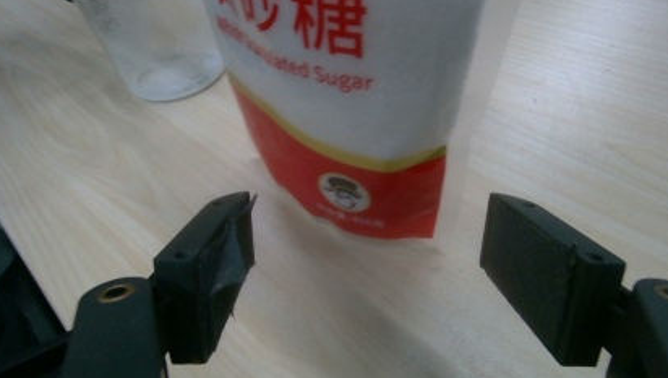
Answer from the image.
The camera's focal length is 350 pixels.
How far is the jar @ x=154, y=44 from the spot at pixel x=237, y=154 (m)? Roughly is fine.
approximately 0.10 meters
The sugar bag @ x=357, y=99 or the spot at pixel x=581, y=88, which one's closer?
the sugar bag @ x=357, y=99
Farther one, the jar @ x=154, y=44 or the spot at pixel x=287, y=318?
the jar @ x=154, y=44
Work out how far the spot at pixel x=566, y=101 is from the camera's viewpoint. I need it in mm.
approximately 221 millimeters
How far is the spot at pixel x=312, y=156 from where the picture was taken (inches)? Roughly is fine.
approximately 5 inches
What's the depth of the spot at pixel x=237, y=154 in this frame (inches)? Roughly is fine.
approximately 9 inches
